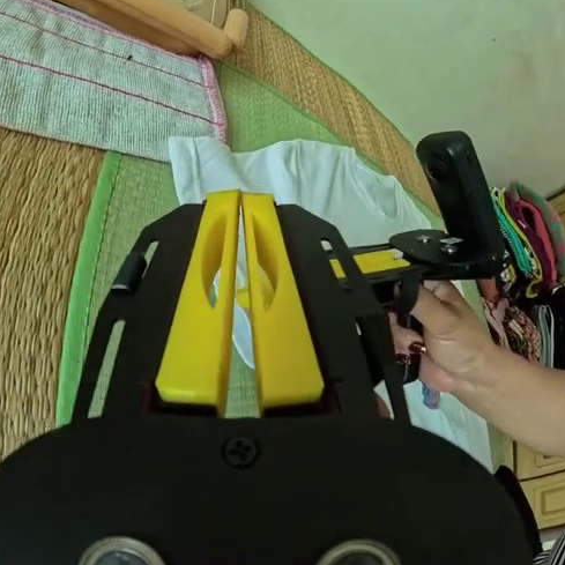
What's the camera's distance to the point at (520,135)? Roughly is fine.
1.20 metres.
The point at (195,119) vs the point at (42,190): how much deeper into the scene is the first? Roughly is fine.
About 0.12 metres further away.
Of the point at (146,56) and the point at (448,426), which one is farther from the camera?
My answer is the point at (448,426).
From where the camera sits, does the point at (290,478) lie nearer than the point at (31,228)? Answer yes or no.
Yes.
Tell me the distance between the point at (146,56) and the point at (448,426). Roughly is fine.
Roughly 0.85 metres.
